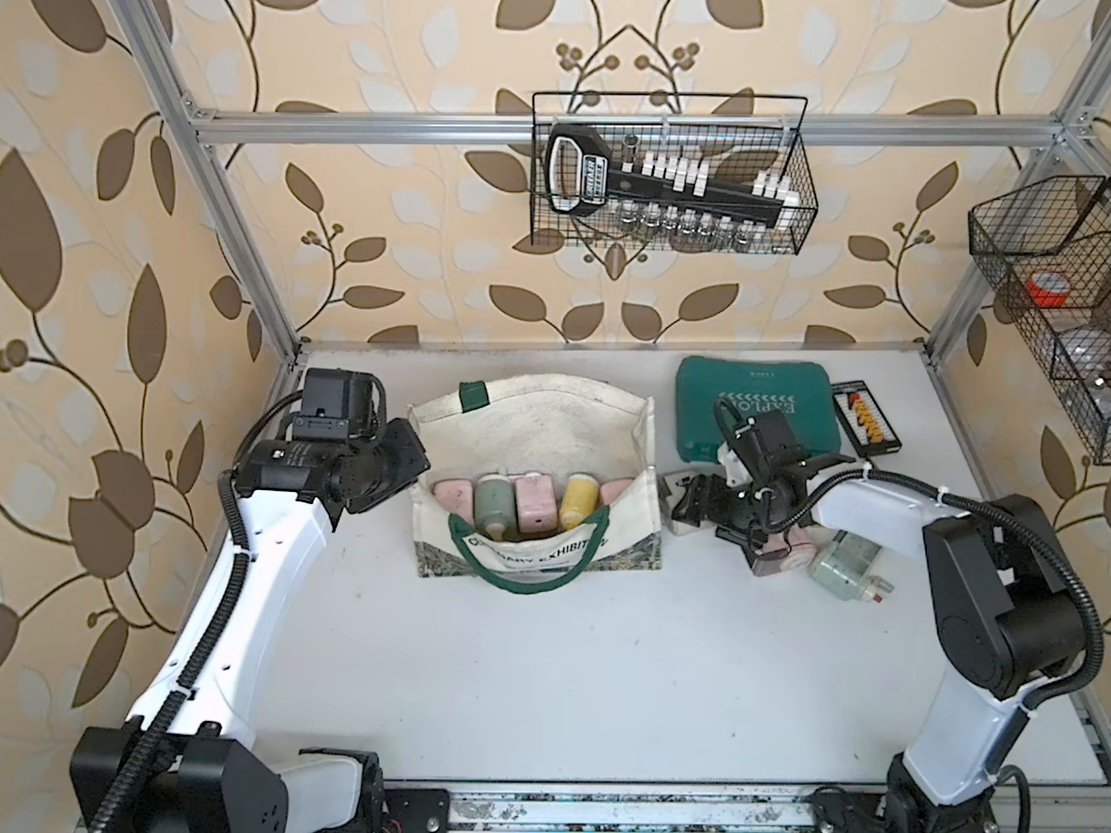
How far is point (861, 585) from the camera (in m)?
0.89
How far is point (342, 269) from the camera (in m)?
1.13
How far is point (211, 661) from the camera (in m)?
0.43
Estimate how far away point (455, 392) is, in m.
0.86
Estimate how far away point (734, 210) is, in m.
0.86
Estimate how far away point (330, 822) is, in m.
0.60
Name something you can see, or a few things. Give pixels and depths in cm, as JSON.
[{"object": "aluminium base rail", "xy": [526, 827], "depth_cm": 76.3}, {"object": "black socket wrench set", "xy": [640, 193], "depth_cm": 86.5}]
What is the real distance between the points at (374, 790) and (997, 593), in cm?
58.4
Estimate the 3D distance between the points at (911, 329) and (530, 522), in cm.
78.7
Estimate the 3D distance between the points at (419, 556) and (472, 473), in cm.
13.6
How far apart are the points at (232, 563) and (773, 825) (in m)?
0.65
